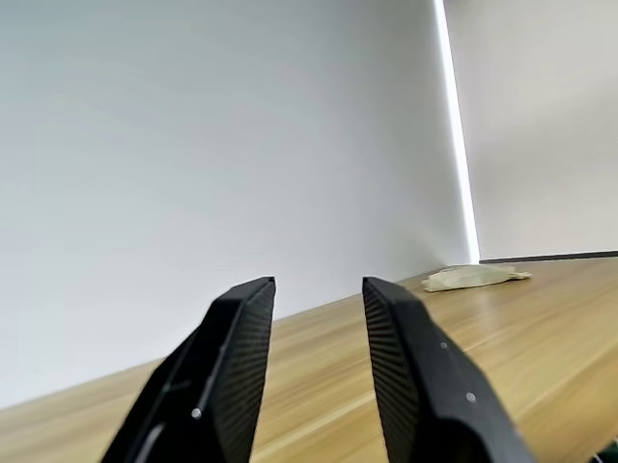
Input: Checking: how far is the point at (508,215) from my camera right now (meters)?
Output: 0.927
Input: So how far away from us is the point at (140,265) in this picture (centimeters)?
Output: 55.5
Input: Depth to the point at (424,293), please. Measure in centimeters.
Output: 69.9
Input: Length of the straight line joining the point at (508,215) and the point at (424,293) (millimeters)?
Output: 472
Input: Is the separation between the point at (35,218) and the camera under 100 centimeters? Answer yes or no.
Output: Yes.
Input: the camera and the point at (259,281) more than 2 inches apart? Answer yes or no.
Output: Yes.
